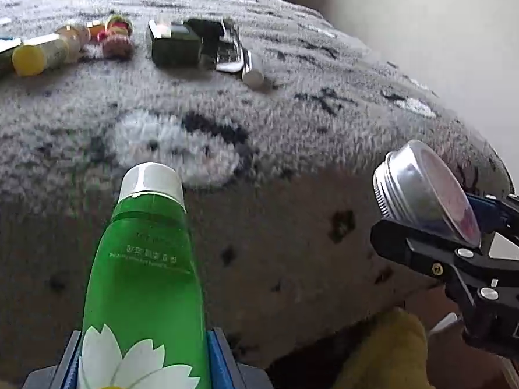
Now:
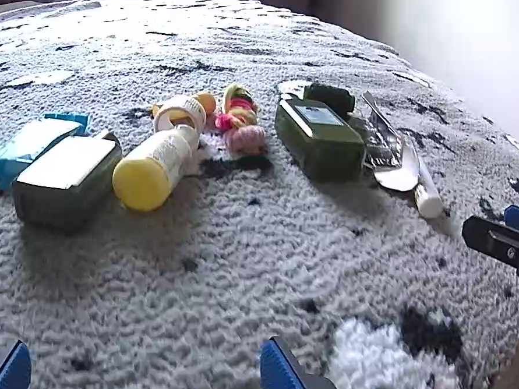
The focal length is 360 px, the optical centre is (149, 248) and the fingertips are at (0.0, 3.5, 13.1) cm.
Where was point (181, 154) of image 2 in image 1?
[59, 47]
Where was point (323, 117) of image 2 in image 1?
[176, 29]
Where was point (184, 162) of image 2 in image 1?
[61, 51]
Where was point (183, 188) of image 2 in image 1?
[60, 69]
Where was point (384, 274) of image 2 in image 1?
[182, 98]
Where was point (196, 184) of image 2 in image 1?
[70, 67]
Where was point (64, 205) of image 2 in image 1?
out of view
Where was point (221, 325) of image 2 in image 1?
[53, 111]
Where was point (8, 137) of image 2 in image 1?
out of view
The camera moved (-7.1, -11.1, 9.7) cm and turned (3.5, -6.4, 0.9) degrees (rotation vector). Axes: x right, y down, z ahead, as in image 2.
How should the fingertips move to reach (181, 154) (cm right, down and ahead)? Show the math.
Match in image 1: (59, 47)
Lens distortion: too large to triangulate
Estimated depth ≈ 20.3 cm
Right of the camera ≈ 1.9 cm
Down from the camera ≈ -5.5 cm
Offset = (right, down, depth) − fingertips = (1.9, -5.5, 20.3) − (0.0, 3.5, 13.1) = (1.9, -9.0, 7.2) cm
Would closing now pinch that exact spot? no
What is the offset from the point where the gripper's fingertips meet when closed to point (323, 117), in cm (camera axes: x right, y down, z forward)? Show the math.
Match in image 1: (176, 29)
Lens distortion: too large to triangulate
Estimated depth ≈ 23.4 cm
Right of the camera ≈ 13.1 cm
Down from the camera ≈ -9.9 cm
Offset = (right, down, depth) − fingertips = (13.1, -9.9, 23.4) − (0.0, 3.5, 13.1) = (13.1, -13.4, 10.3) cm
Would closing now pinch that exact spot? no
